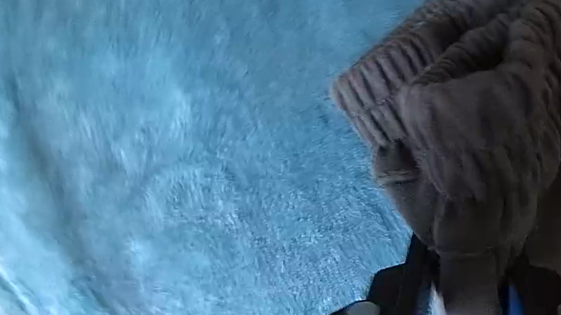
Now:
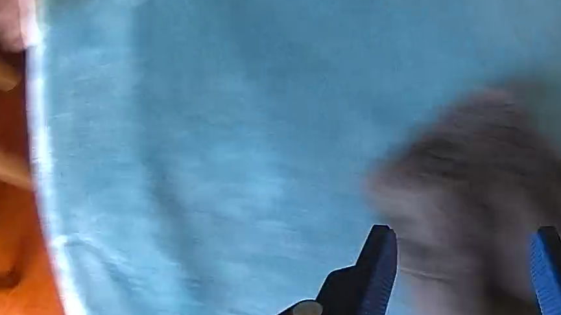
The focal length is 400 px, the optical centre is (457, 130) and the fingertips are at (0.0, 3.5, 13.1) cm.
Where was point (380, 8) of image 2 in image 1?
out of view
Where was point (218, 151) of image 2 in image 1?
[102, 61]
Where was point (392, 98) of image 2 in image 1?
out of view
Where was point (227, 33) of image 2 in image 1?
out of view
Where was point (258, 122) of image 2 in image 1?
[167, 8]
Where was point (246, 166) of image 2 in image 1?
[146, 80]
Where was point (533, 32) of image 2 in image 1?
out of view
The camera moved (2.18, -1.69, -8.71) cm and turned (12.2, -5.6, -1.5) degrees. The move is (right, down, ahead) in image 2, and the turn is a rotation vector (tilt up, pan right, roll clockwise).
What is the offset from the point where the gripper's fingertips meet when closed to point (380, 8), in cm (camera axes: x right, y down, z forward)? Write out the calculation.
Match in image 1: out of view, so can't triangulate
Depth by eye ≈ 27.1 cm
Right of the camera ≈ -5.5 cm
Down from the camera ≈ -8.7 cm
From the fingertips = (right, down, depth) - fingertips = (-5.5, -8.7, 27.1) - (0.0, 3.5, 13.1) = (-5.5, -12.2, 14.0) cm
Would closing now pinch that exact spot? no
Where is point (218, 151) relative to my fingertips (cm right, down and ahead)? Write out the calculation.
Match in image 1: (102, 61)
Lens distortion: too large to triangulate
Depth by eye ≈ 19.6 cm
Right of the camera ≈ -13.5 cm
Down from the camera ≈ 1.2 cm
From the fingertips = (right, down, depth) - fingertips = (-13.5, 1.2, 19.6) - (0.0, 3.5, 13.1) = (-13.5, -2.3, 6.5) cm
Would closing now pinch that exact spot? no
